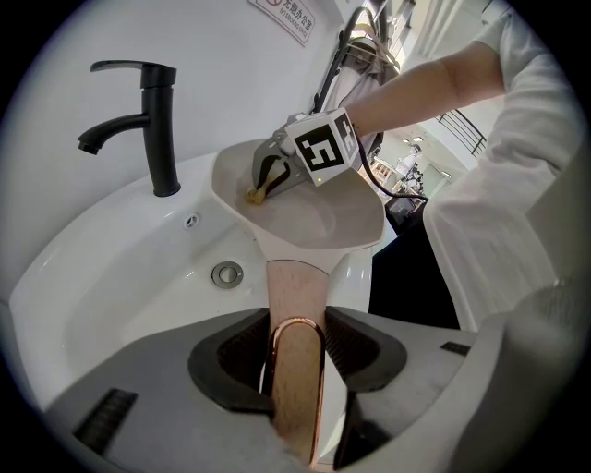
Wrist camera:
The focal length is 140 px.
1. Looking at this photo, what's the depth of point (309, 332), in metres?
approximately 0.079 m
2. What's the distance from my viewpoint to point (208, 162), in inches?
approximately 9.7 in
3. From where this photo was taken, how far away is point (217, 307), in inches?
approximately 8.5 in
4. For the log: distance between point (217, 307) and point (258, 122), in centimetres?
approximately 48.2 cm
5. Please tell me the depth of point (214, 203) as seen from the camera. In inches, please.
approximately 8.6 in
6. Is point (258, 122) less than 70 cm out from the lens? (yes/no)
yes
